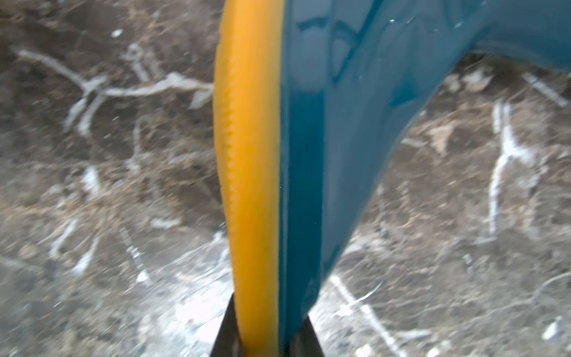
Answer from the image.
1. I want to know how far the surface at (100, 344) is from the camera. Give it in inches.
approximately 5.6 inches
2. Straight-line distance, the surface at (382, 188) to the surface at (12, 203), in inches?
approximately 8.2 inches
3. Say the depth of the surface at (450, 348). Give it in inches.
approximately 6.5 inches
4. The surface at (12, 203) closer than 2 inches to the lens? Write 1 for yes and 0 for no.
0
